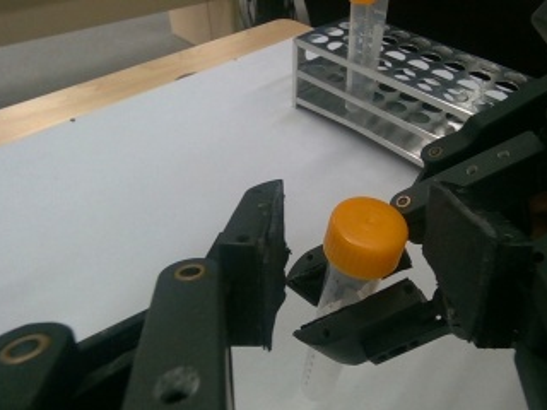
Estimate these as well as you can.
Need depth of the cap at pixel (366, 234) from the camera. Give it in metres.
Approx. 0.096 m.
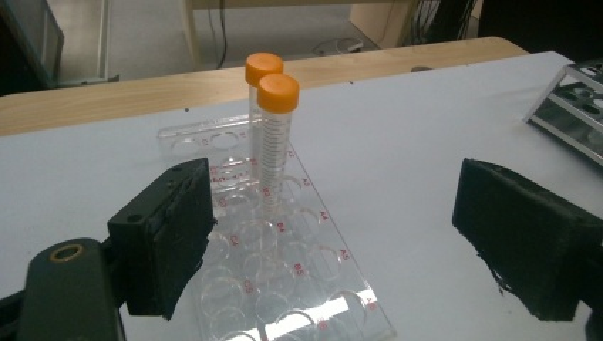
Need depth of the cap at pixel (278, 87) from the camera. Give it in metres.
Approx. 0.152 m.
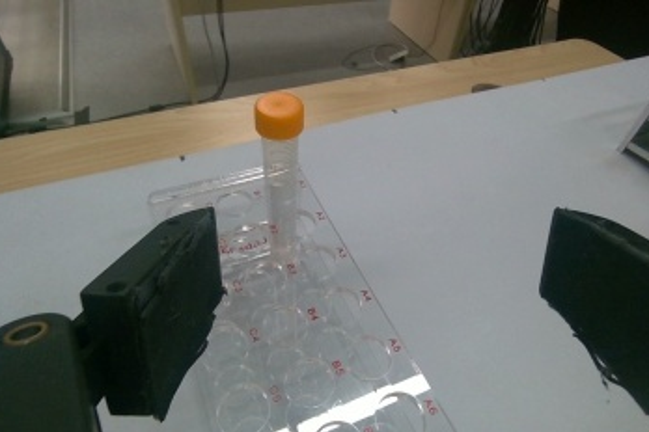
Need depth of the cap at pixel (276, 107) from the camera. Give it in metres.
Approx. 0.169 m.
